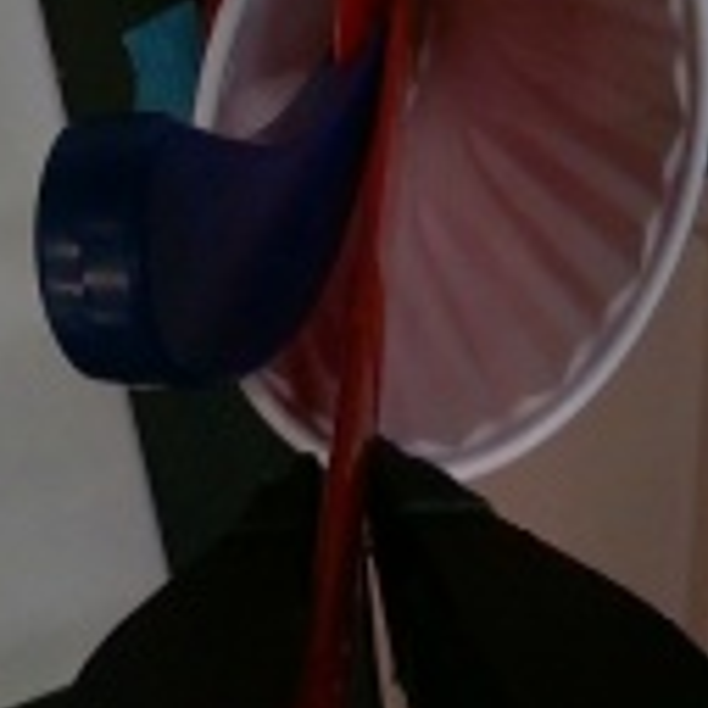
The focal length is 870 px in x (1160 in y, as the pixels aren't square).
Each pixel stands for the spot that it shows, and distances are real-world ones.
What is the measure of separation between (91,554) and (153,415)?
0.147ft

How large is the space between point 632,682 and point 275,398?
10.1cm

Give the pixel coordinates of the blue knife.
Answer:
(186, 236)

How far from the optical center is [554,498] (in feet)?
1.149

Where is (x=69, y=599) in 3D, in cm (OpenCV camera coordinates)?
(-10.0, 6.5, 29.8)

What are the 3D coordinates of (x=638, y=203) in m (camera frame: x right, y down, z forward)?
(0.055, -0.022, 0.173)

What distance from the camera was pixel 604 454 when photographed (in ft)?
1.149

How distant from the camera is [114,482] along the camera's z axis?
0.290 metres

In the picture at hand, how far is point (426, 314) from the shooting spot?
0.205 m

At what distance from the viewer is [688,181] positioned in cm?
15.7

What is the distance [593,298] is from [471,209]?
0.038 meters

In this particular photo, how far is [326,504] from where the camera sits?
0.399 feet

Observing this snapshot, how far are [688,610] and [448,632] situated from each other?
12.98 inches

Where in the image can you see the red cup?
[521,103]

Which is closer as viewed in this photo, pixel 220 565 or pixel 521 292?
pixel 220 565

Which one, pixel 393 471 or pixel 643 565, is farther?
pixel 643 565

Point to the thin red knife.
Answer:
(359,359)

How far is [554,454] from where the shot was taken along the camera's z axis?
13.53 inches

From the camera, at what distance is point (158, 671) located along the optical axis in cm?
8.2
